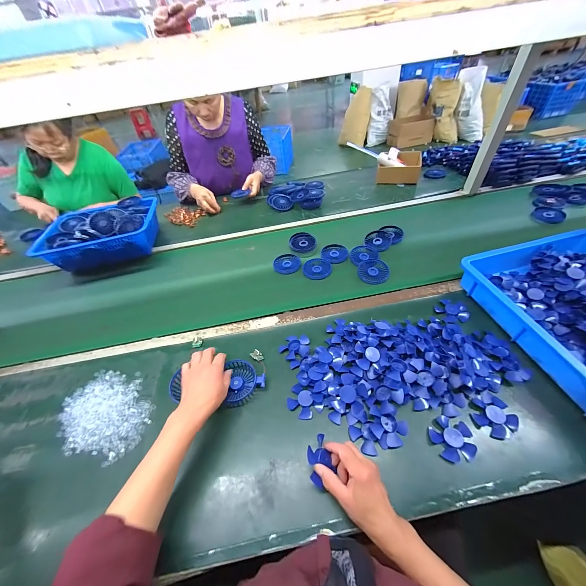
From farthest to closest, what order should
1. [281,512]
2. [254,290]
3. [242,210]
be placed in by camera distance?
[242,210] > [254,290] > [281,512]

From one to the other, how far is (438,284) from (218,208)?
898 millimetres

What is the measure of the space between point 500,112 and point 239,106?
37.65 inches

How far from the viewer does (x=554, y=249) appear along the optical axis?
685 millimetres

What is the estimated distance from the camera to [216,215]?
3.596 ft

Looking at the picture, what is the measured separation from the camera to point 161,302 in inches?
28.43

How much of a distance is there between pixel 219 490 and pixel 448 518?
0.418 meters

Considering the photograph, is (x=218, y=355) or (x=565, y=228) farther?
(x=565, y=228)

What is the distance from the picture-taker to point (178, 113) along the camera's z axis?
1.037 m

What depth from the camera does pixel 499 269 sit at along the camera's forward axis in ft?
2.179

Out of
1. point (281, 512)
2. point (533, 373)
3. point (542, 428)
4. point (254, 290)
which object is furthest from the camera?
point (254, 290)

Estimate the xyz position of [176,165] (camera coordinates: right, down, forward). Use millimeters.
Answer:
(-535, -584, 1158)

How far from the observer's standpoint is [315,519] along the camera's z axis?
38.5cm

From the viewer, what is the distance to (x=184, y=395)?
44.5cm

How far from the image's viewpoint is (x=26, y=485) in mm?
459

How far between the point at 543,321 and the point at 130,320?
1012mm

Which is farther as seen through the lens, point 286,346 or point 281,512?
point 286,346

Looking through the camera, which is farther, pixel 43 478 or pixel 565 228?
pixel 565 228

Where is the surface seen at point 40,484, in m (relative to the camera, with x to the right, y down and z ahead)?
(-0.457, 0.346, 0.458)

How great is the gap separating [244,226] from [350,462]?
903mm

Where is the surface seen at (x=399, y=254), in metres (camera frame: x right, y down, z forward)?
(0.345, -0.125, 0.818)

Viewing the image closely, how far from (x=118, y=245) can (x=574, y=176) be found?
181.4 cm

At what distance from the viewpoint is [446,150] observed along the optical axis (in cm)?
124.8
